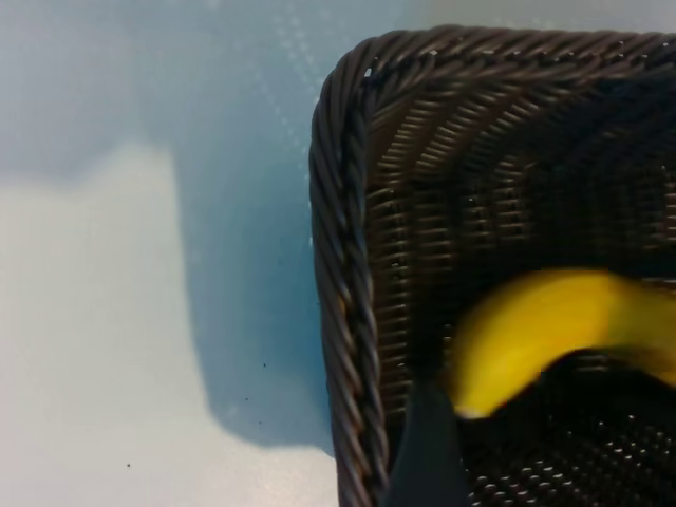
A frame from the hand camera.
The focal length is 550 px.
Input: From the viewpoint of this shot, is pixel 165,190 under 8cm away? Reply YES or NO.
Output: NO
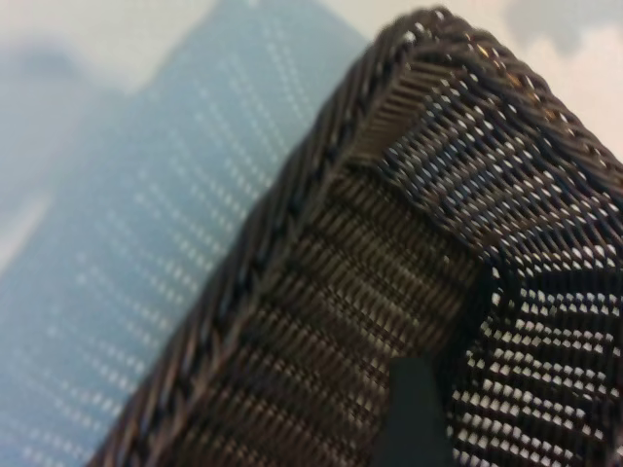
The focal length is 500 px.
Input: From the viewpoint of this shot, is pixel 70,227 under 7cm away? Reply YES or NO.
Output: NO
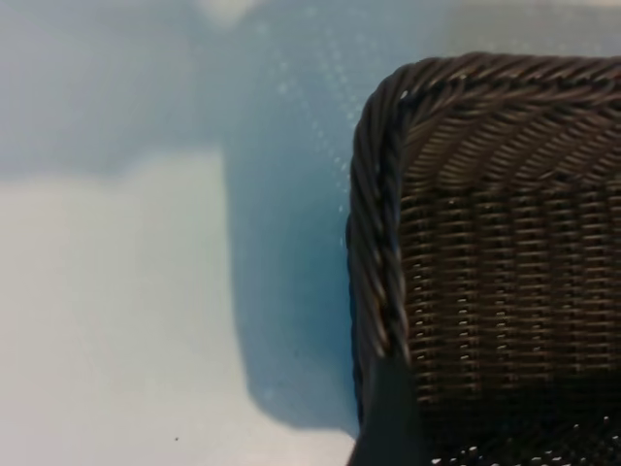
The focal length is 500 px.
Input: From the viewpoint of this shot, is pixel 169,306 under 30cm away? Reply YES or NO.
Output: YES
